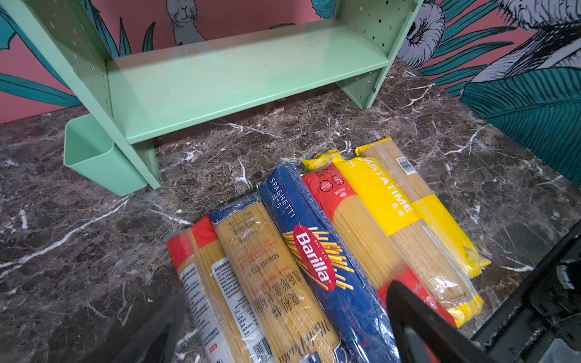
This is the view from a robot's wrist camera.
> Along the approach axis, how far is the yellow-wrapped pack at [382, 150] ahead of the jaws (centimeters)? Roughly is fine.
33 cm
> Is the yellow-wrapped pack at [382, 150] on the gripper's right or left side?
Right
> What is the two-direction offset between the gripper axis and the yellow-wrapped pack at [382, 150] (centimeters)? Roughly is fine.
20 cm right / 6 cm down
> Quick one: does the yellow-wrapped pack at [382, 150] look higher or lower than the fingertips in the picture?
Higher
